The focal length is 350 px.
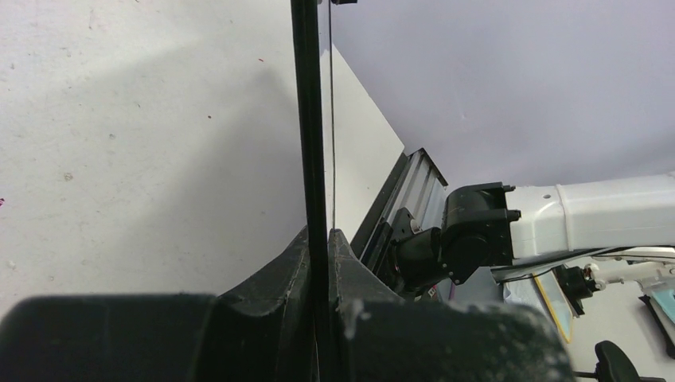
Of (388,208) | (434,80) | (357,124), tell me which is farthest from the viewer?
(434,80)

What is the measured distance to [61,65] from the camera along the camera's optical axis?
0.768 ft

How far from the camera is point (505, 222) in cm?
32.7

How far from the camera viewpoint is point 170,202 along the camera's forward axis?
0.252 m

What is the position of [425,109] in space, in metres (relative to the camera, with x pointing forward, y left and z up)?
(0.632, -0.165, 0.158)

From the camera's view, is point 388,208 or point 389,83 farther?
point 389,83

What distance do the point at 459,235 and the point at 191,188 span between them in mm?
254

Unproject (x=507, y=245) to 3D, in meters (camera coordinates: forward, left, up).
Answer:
(0.336, -0.168, -0.049)

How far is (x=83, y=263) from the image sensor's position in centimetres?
19.7

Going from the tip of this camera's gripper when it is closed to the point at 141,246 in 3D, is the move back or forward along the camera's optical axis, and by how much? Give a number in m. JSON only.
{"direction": "forward", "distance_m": 0.075}

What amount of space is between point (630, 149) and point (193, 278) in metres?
0.680

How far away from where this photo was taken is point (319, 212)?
0.101 m

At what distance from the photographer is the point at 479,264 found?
0.354 metres

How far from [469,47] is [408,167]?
21.8 cm

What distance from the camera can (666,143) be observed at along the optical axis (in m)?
0.539

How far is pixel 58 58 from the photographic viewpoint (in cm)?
23.4

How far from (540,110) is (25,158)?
25.73 inches

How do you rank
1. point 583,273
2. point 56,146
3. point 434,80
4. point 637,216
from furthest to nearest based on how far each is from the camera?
point 583,273 → point 434,80 → point 637,216 → point 56,146

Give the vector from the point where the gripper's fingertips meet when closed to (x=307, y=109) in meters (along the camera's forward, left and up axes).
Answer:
(-0.059, 0.002, 0.039)

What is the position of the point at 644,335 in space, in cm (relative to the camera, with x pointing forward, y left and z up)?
(149.9, -135.9, -61.6)

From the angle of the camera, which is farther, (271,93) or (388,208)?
(388,208)

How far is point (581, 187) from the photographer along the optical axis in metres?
0.329

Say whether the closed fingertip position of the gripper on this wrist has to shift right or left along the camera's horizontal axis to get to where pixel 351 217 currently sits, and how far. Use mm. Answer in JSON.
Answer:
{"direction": "right", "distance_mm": 24}

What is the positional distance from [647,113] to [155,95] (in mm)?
680

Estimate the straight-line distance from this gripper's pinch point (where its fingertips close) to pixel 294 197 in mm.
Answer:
208

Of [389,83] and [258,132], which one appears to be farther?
[389,83]

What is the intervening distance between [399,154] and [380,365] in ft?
1.902
